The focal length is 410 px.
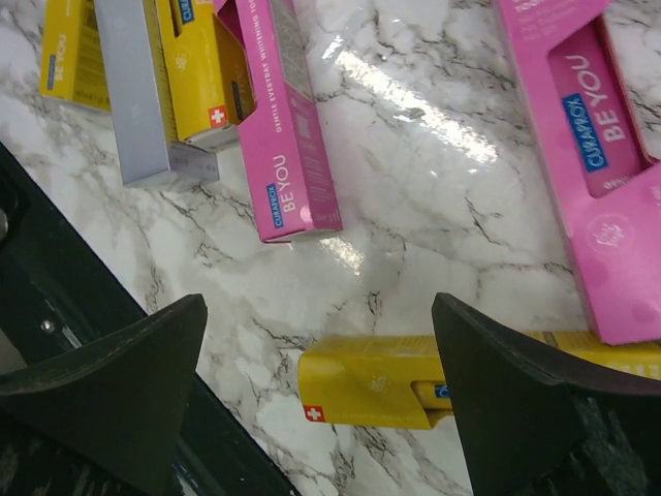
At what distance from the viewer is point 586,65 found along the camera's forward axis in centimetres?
16.1

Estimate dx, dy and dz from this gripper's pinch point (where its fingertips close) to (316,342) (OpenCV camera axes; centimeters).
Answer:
(-0.3, 3.0, 7.1)

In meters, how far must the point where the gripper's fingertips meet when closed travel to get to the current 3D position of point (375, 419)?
0.077

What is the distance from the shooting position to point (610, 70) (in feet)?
0.528

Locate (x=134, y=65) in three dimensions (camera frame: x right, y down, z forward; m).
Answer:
(-0.112, -0.104, 0.226)

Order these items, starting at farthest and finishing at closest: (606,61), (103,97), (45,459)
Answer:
(103,97) > (606,61) > (45,459)

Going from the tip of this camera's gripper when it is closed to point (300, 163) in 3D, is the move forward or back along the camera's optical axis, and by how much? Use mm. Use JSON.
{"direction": "forward", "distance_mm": 47}

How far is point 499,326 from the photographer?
0.107m

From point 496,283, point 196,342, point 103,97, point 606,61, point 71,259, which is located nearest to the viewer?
point 196,342

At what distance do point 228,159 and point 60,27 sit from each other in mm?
140

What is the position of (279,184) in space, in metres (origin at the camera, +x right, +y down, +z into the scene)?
(-0.027, -0.033, 0.201)

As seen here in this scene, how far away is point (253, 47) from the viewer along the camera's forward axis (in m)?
0.203

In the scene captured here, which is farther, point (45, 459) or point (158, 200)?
point (158, 200)

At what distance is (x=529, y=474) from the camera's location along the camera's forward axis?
0.076 m

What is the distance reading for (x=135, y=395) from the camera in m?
0.097

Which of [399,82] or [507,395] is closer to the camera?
[507,395]

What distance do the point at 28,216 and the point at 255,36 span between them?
26.8cm

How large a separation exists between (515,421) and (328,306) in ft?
0.521

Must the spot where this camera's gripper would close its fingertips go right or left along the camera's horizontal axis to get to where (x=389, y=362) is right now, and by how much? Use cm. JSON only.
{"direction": "right", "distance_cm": 3.2}

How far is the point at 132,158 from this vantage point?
23.0 cm

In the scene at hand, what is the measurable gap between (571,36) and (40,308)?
0.402 metres

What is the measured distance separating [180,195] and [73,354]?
0.648 feet

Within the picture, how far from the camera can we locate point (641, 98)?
0.174 meters

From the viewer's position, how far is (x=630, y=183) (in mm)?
149

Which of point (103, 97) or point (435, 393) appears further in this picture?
point (103, 97)

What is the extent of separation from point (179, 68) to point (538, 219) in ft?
0.672

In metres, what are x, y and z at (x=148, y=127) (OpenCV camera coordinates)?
(-0.103, -0.068, 0.225)
